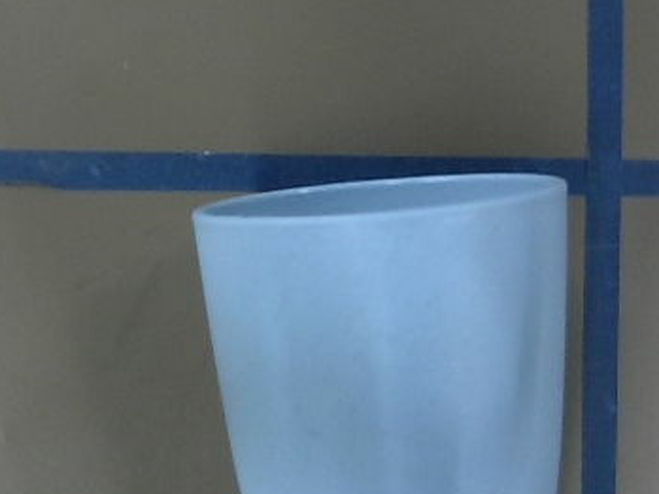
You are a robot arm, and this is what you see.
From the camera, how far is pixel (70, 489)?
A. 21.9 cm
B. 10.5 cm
A
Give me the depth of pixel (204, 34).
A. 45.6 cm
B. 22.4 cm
B
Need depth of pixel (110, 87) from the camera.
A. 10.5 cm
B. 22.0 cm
B
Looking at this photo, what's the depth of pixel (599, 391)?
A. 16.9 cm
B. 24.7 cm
B
